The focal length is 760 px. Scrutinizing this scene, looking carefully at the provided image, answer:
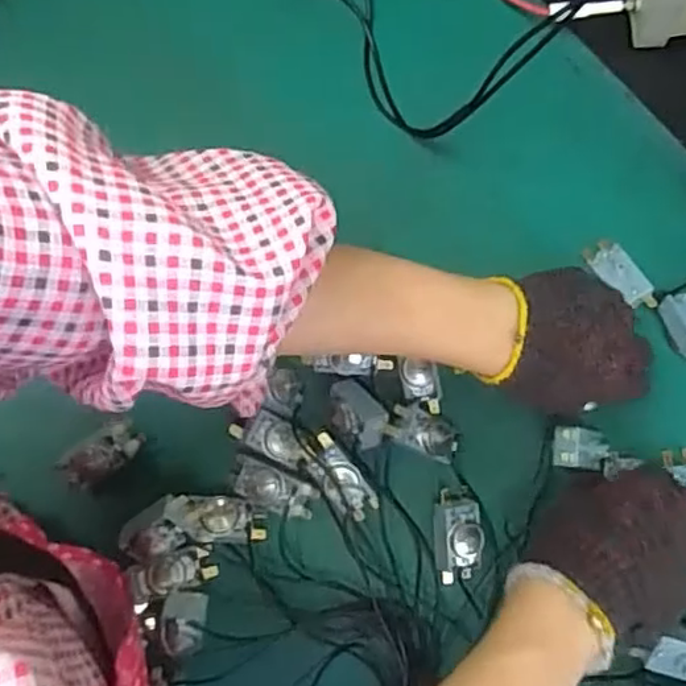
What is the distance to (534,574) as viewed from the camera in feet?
1.350

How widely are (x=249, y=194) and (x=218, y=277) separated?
57 mm

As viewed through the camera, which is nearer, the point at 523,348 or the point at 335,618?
the point at 523,348

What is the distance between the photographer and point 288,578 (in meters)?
0.541

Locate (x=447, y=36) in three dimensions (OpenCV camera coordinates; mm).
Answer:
(88, -253, 622)

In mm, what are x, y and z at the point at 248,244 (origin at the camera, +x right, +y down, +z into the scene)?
(-37, -39, 308)

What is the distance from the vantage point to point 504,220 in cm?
61.5

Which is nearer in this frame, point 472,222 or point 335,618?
point 335,618

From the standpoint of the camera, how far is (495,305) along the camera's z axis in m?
0.411

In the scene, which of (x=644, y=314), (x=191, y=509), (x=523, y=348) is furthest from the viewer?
(x=644, y=314)

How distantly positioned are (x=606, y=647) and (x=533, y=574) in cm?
5.2

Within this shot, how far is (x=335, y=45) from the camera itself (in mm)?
621

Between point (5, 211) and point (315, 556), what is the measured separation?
35.8 cm

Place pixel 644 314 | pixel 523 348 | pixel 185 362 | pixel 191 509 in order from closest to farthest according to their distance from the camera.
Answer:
1. pixel 185 362
2. pixel 523 348
3. pixel 191 509
4. pixel 644 314

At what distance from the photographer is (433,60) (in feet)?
2.034

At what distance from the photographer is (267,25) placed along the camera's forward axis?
634mm

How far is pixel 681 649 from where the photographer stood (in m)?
0.479

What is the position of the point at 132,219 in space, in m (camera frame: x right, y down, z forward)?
(-0.074, -0.044, 0.278)

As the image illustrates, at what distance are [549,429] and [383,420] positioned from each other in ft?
0.399

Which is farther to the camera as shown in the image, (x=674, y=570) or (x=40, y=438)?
(x=40, y=438)

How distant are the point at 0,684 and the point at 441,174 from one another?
48.1 cm

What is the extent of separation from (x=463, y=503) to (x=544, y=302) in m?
0.162

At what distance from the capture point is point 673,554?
1.430 ft
